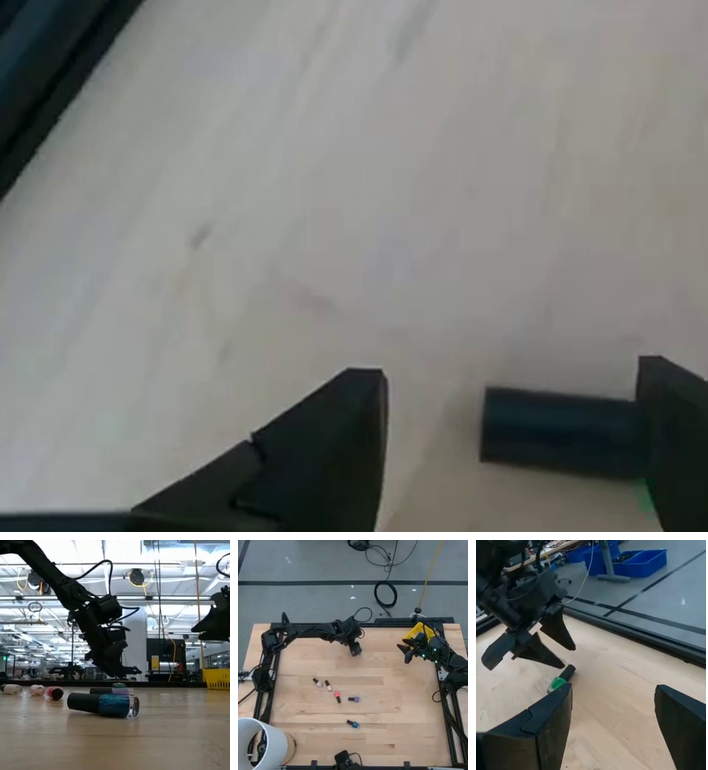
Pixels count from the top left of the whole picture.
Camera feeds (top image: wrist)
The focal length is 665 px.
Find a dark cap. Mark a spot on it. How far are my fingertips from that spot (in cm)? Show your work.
Where the fingertips would meet: pixel (508, 380), depth: about 11.0 cm
Dark cap: pixel (557, 426), depth: about 12.8 cm
Ahead = object depth - fingertip depth = 12.8 - 11.0 = 1.8 cm
Right of the fingertips: about 1.1 cm
Down from the fingertips: about 1.2 cm
Distance = sqrt(ahead^2 + right^2 + down^2) = sqrt(1.8^2 + 1.1^2 + 1.2^2) = 2.4 cm
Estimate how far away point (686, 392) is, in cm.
9.0
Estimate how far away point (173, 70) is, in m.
0.155
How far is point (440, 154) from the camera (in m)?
0.150
